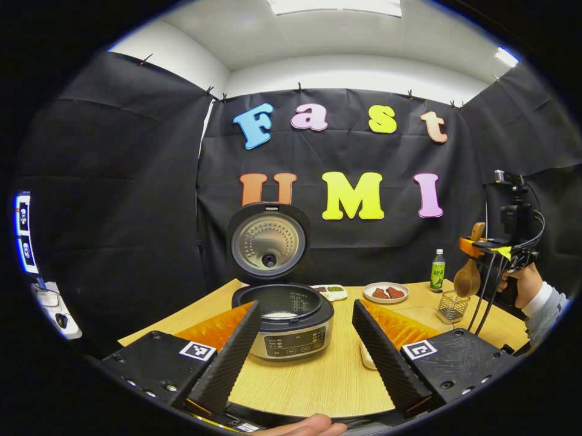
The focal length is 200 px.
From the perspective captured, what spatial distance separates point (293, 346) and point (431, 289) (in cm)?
70.2

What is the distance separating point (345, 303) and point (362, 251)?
418 mm

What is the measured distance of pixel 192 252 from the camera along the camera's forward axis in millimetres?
993

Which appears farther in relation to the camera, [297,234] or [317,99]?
[317,99]

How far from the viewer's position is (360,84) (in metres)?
0.996

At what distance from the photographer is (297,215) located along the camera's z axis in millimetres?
486

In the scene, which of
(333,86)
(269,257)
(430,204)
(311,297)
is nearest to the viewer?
(311,297)

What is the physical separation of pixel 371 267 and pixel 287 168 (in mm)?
806

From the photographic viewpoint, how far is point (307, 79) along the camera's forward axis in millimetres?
1048

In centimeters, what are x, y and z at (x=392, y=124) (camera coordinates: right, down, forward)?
(62.3, -68.3, 96.4)

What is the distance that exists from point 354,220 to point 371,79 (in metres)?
1.232

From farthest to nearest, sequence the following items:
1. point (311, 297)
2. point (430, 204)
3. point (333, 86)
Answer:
1. point (333, 86)
2. point (430, 204)
3. point (311, 297)

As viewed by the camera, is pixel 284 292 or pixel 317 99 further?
pixel 317 99

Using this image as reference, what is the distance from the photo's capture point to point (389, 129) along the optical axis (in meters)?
0.969

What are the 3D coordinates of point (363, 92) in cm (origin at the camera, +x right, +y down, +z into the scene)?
(45.8, -97.8, 97.7)

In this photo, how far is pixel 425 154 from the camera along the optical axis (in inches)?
36.23

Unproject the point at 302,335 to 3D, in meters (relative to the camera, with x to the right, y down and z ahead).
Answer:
(0.015, 0.254, 0.305)

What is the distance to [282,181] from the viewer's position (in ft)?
3.506

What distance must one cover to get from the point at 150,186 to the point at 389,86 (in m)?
1.702

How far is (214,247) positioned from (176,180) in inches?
19.26

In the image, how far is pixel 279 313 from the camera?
473 millimetres

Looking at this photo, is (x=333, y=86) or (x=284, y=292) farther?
(x=333, y=86)

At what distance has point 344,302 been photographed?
66.7 centimetres
